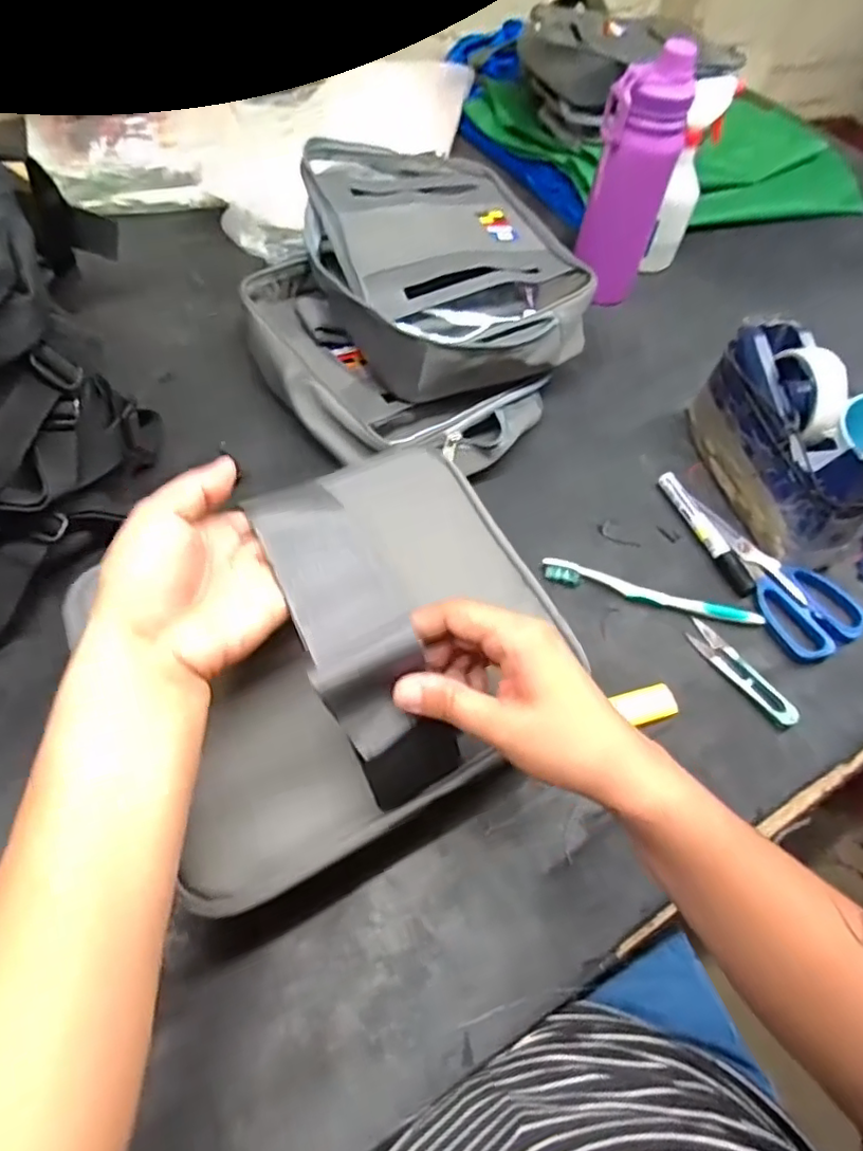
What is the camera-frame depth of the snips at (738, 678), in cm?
47.4
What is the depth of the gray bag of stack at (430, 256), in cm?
59.3
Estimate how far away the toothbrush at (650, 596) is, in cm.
50.3
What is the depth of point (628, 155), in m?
0.616
